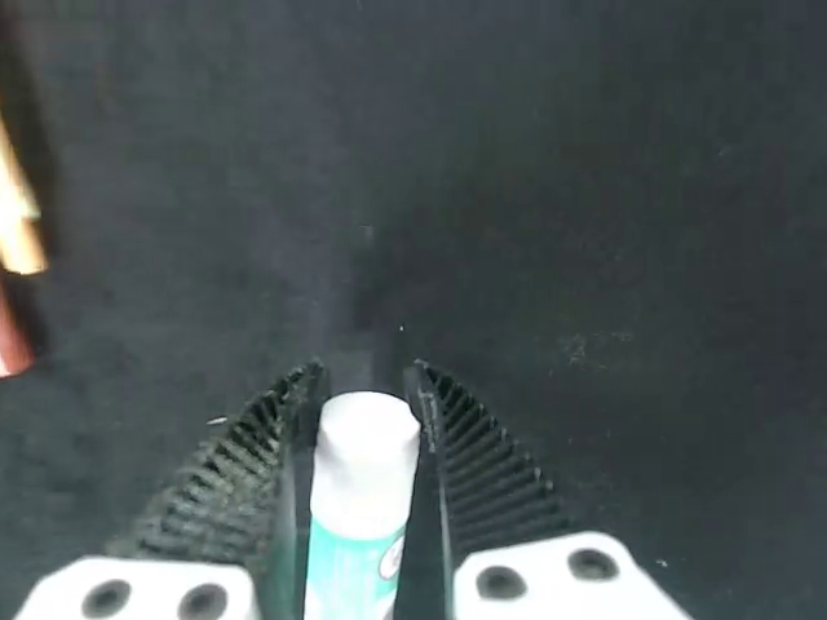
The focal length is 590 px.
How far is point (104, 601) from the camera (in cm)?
7.4
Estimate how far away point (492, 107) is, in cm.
12.5
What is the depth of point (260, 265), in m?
0.132
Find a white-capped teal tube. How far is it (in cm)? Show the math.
Pixel: (363, 482)
Endpoints: (310, 503), (410, 510)
Size in the image = sqrt((410 - 310)^2 + (510 - 503)^2) = 100 px
True size ≈ 2.2 cm
Depth = focal length * true size / size in the image = 590 * 2.2 / 100 = 13.0 cm
